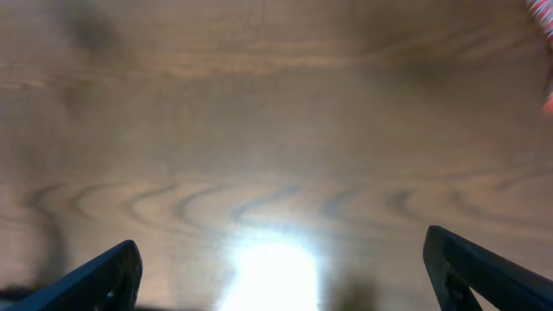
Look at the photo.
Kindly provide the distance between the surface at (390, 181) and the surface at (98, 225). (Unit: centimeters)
Roughly 48.5 centimeters.

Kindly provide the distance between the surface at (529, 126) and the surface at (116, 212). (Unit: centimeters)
Roughly 62.9 centimeters.

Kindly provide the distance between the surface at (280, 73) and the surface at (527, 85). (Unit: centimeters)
Roughly 33.5 centimeters.

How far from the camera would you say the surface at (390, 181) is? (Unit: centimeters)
Roughly 39.3 centimeters.

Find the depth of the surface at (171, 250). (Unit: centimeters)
Roughly 45.1 centimeters.

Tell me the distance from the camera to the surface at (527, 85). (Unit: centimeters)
Roughly 36.8 centimeters.

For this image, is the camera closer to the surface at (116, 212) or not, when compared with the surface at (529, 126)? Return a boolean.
False

